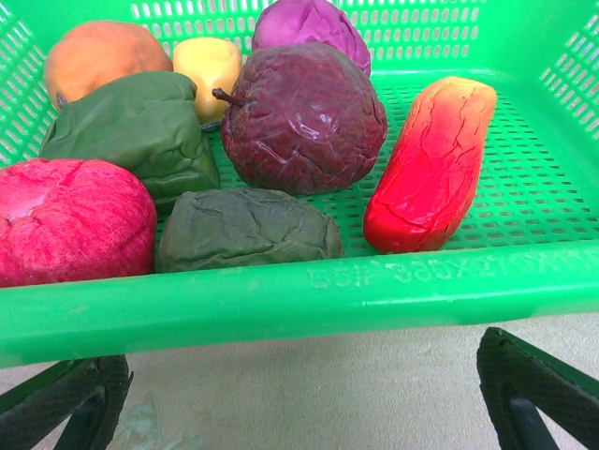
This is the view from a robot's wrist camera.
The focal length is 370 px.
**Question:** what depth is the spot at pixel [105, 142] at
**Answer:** 6.4 inches

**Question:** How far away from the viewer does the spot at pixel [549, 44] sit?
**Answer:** 9.7 inches

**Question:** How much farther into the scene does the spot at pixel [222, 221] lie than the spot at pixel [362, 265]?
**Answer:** 2.0 inches

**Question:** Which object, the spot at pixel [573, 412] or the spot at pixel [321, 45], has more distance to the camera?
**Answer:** The spot at pixel [321, 45]

